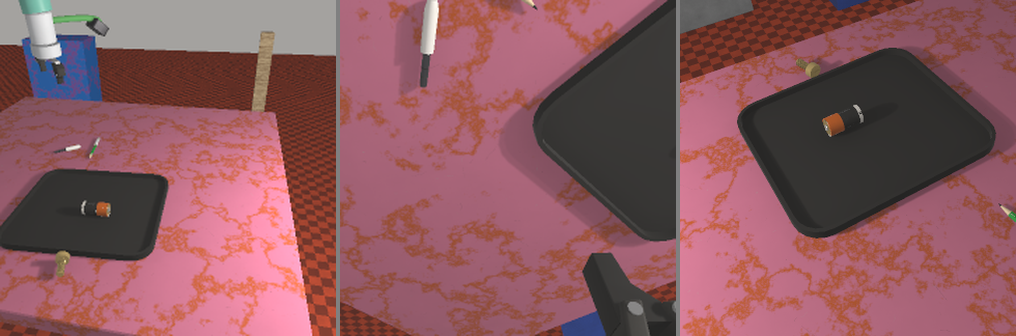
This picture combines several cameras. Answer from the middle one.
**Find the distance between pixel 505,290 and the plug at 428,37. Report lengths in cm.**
37.5

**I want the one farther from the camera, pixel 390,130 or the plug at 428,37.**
pixel 390,130

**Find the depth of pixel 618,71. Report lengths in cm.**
33.2

